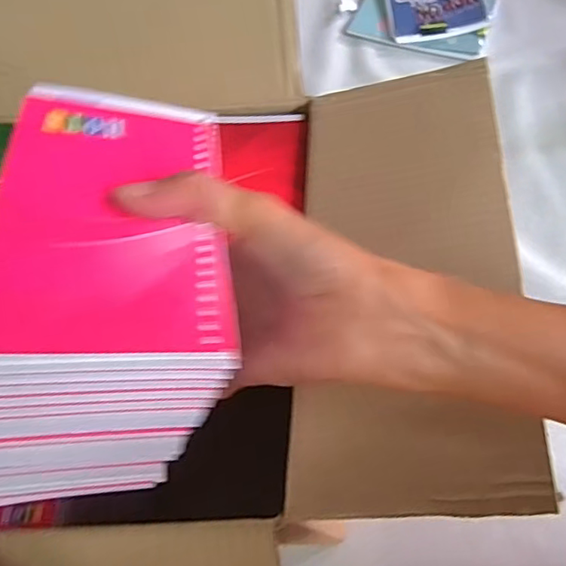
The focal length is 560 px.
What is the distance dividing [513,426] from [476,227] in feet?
0.39

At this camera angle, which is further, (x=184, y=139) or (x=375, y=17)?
(x=375, y=17)

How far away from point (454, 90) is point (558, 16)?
2.016ft

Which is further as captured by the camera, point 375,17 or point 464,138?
point 375,17

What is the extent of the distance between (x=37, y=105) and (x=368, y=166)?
213 mm

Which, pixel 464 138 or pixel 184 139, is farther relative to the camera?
pixel 464 138

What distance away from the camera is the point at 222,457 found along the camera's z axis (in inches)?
22.95

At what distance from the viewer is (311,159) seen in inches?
16.09

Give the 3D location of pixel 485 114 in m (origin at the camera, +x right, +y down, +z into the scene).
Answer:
(0.141, -0.117, 0.358)

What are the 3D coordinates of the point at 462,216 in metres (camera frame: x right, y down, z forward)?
(0.116, -0.043, 0.341)

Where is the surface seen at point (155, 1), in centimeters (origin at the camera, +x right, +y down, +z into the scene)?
(-10.1, -23.5, 46.1)

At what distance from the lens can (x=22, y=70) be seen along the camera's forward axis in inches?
18.79

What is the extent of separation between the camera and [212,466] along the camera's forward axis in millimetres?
579

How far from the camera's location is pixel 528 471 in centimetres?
27.9

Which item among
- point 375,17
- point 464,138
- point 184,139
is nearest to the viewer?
point 184,139

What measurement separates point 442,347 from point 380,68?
0.72m

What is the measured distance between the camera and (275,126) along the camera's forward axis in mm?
427

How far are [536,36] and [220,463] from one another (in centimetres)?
76.2

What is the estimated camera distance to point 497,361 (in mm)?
231

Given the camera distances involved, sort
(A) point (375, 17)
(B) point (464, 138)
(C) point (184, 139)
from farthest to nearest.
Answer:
(A) point (375, 17), (B) point (464, 138), (C) point (184, 139)

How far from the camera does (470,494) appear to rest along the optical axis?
0.28m

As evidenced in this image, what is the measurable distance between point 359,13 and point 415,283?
798 millimetres

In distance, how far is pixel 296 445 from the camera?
323mm
